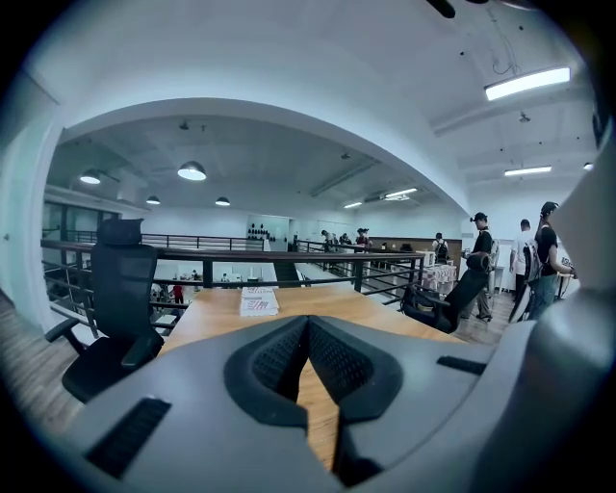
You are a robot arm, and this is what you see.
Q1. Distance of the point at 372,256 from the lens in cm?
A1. ~145 centimetres

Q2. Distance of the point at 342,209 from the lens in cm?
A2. ~720 centimetres

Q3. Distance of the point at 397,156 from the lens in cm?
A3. ~161 centimetres

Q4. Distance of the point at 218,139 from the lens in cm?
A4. ~310 centimetres

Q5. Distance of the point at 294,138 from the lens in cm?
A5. ~338 centimetres

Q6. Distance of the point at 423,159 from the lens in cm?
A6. ~193 centimetres

